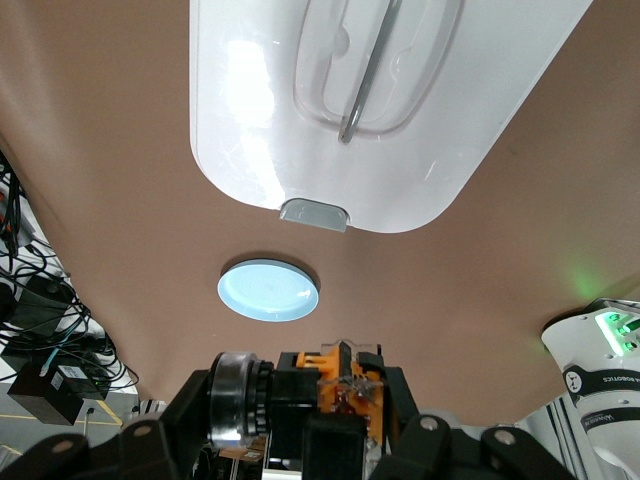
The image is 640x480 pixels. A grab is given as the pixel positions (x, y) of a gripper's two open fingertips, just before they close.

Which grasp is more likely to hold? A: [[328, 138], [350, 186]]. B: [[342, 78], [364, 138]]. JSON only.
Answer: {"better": "B", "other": "misses"}

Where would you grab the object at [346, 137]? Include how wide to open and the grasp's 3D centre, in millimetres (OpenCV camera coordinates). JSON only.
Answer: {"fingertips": [[335, 99], [371, 115]], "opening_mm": 29, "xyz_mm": [22, -97, 278]}

